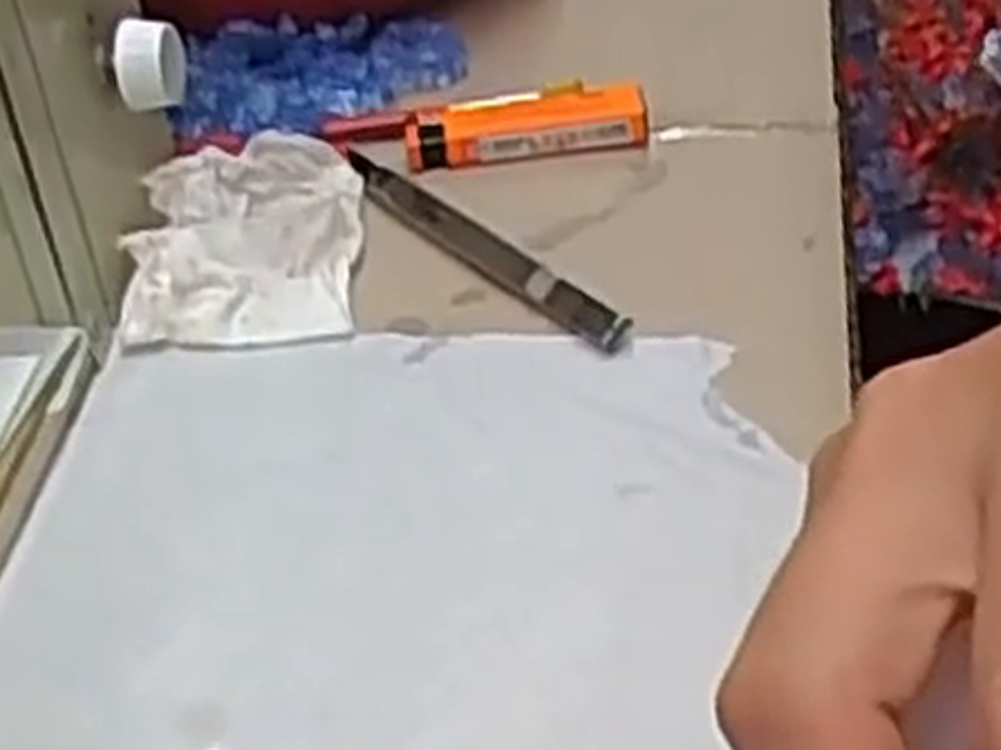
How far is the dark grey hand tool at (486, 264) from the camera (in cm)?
53.7
